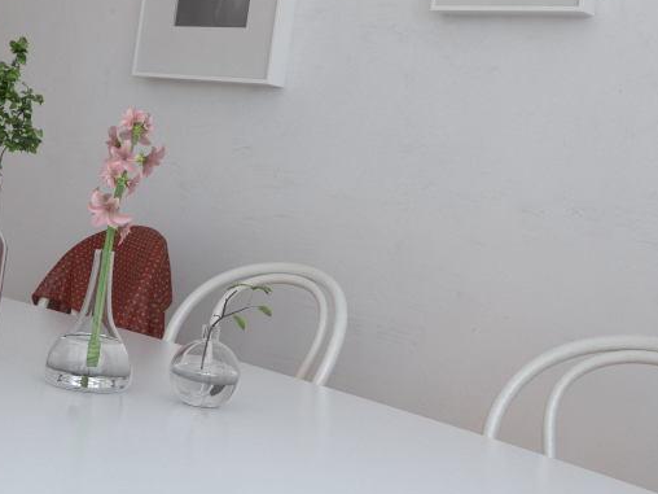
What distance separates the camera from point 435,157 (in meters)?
2.15

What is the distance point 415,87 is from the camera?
2.19 meters

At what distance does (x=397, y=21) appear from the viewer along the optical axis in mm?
2221

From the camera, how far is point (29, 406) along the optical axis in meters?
1.25

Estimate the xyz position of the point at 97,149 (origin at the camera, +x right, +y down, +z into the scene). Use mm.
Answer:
(-559, -235, 2760)

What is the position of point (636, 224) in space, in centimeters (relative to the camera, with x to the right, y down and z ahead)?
(51, -4, 190)

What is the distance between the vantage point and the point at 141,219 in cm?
265

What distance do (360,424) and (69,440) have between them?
16.1 inches

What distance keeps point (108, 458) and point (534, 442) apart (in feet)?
3.53

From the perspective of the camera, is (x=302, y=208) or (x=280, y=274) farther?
(x=302, y=208)

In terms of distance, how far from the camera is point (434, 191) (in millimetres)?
2146

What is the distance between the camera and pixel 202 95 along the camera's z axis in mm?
2546

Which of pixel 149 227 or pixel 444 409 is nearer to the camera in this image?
pixel 444 409

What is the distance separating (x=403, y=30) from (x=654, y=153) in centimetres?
57

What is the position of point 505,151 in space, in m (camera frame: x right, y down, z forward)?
(0.32, -0.17, 2.06)

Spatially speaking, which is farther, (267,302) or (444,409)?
(267,302)

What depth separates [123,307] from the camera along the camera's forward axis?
7.13 ft

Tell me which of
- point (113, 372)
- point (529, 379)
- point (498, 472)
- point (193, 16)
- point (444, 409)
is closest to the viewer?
point (498, 472)

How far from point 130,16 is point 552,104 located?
1.16m

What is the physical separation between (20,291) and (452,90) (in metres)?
1.35

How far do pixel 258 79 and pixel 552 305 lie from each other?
0.80 meters

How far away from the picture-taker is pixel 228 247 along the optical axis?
247 centimetres

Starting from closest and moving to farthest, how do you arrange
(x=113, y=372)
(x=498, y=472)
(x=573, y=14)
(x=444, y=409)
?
(x=498, y=472), (x=113, y=372), (x=573, y=14), (x=444, y=409)
